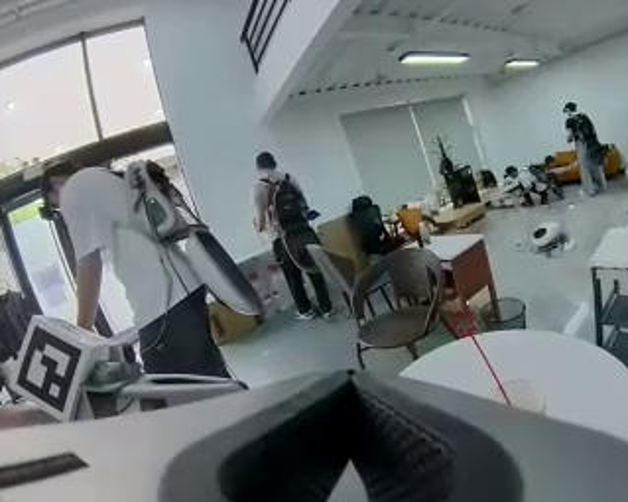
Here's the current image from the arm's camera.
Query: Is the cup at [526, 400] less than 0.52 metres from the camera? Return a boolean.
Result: true
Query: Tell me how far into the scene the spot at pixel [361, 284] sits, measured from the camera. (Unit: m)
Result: 1.68 metres
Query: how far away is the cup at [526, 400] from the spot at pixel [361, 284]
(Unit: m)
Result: 1.34 metres
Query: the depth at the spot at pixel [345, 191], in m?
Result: 4.54 metres
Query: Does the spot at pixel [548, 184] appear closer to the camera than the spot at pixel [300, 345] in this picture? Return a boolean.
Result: false
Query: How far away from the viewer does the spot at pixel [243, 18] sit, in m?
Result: 3.83 metres
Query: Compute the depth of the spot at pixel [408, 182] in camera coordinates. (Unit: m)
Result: 5.12 metres
